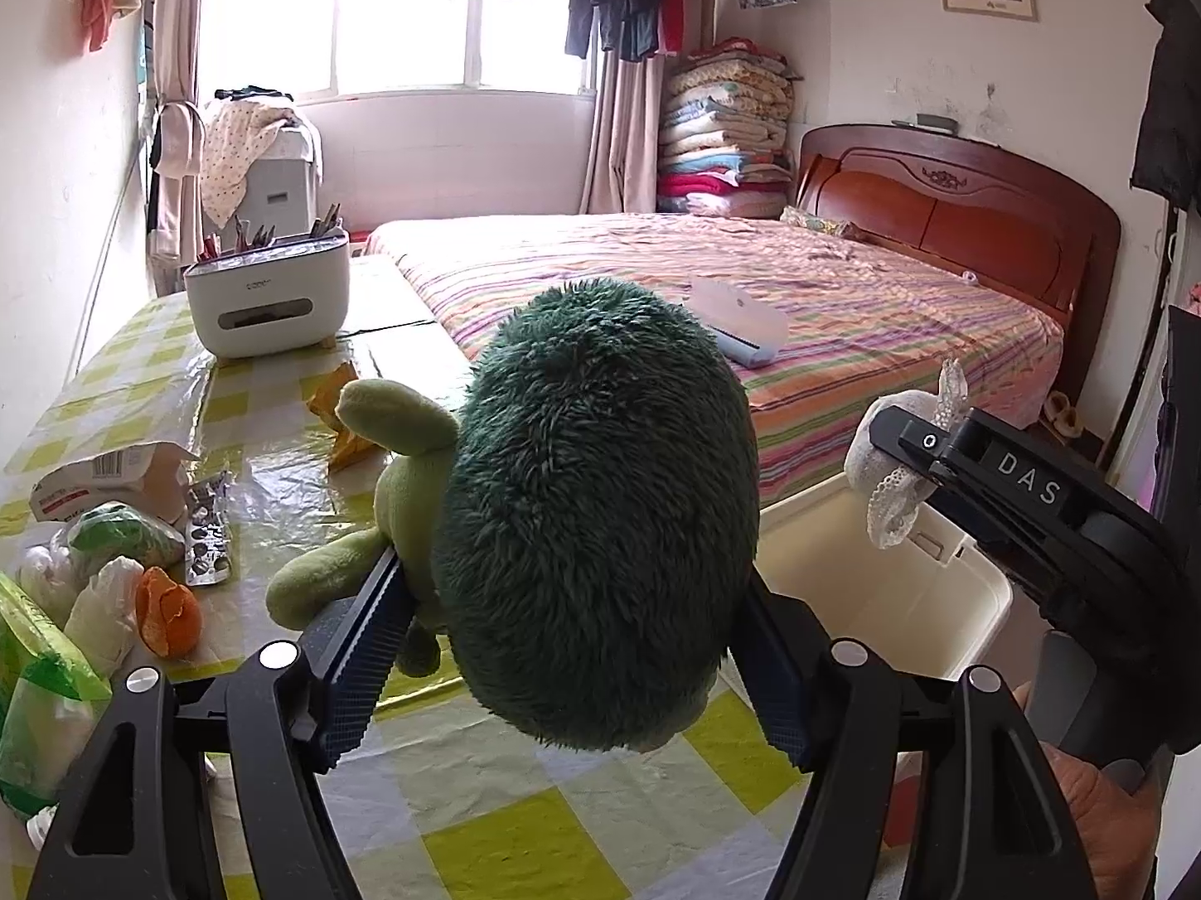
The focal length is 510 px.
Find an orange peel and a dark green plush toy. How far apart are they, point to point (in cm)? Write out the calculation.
Orange peel: pixel (165, 612), depth: about 18.2 cm
Dark green plush toy: pixel (595, 513), depth: about 8.0 cm
Offset in the image plane: about 21.4 cm
Depth offset = 18.2 - 8.0 = 10.2 cm
Distance = sqrt(offset in the image plane^2 + depth offset^2) = sqrt(21.4^2 + 10.2^2) = 23.7 cm
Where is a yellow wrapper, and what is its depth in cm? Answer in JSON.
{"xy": [349, 449], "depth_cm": 34.7}
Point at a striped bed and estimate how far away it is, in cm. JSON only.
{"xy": [806, 314], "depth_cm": 72.1}
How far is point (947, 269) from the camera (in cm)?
157.5
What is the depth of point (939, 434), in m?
0.143
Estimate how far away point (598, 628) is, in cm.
7.8
